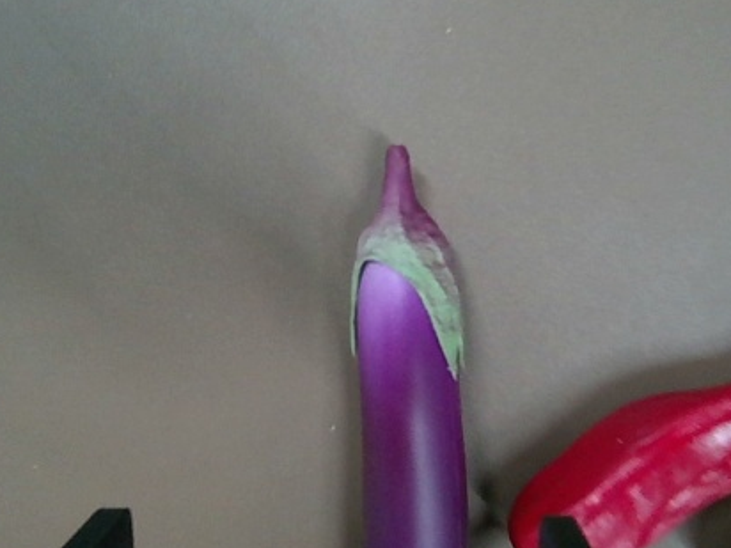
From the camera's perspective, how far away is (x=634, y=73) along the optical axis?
239 millimetres

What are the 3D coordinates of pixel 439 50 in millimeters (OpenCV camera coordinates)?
(26, -79, 246)

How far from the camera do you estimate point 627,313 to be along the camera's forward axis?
24.9 centimetres

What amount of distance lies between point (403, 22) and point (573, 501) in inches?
6.87

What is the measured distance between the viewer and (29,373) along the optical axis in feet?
0.90

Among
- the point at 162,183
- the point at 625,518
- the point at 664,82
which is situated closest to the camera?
the point at 625,518

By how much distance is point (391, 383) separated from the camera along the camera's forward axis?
226 mm

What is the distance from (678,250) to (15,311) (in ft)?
0.83

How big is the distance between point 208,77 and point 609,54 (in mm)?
144

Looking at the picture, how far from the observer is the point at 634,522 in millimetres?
219

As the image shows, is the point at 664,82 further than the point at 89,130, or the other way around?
the point at 89,130

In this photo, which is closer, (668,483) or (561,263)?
(668,483)

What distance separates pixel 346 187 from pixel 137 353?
0.10m

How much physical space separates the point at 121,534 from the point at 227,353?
0.12 meters

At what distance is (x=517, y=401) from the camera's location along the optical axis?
25.7cm

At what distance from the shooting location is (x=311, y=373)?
263 millimetres

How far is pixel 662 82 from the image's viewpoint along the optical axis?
23.9 centimetres

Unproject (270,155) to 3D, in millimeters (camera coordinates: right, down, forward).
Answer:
(-35, -44, 256)

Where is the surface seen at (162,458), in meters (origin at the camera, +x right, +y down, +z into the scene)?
(-0.081, 0.074, 0.273)

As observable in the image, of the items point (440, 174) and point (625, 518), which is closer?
point (625, 518)

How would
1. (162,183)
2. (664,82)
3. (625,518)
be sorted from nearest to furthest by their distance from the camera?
(625,518) → (664,82) → (162,183)

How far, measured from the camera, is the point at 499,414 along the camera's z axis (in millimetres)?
258

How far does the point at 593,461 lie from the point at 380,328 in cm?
8.4
